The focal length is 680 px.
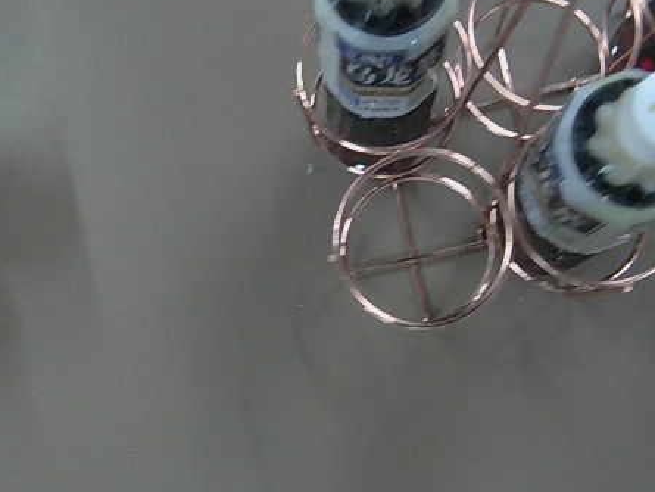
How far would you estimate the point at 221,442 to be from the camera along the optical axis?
0.44 meters

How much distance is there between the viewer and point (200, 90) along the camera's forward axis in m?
0.47

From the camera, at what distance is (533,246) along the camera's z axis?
0.35 metres

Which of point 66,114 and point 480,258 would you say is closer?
point 480,258

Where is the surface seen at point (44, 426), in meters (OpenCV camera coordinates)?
(-0.181, 0.115, 0.449)

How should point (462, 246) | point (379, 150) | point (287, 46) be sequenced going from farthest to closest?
point (287, 46), point (462, 246), point (379, 150)

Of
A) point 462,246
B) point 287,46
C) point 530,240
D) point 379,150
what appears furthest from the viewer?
point 287,46

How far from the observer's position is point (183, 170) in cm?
46.1

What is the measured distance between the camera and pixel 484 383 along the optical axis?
0.43 metres

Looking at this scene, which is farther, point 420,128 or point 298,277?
point 298,277

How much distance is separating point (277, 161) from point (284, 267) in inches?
2.80

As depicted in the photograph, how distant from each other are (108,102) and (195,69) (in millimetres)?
63

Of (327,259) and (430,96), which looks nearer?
(430,96)

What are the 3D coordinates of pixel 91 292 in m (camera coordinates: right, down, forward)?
(-0.154, 0.030, 0.456)

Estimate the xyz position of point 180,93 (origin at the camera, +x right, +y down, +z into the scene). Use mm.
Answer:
(-100, -104, 468)

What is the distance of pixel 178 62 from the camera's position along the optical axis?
18.52 inches

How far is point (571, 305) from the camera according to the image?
42.8 cm

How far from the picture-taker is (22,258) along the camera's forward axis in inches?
18.25

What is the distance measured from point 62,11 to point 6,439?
29.2cm

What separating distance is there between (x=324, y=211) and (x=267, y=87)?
0.09m

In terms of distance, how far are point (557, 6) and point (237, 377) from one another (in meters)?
0.32

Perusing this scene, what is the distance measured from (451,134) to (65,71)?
268 millimetres

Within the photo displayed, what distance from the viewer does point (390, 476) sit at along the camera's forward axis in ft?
1.40
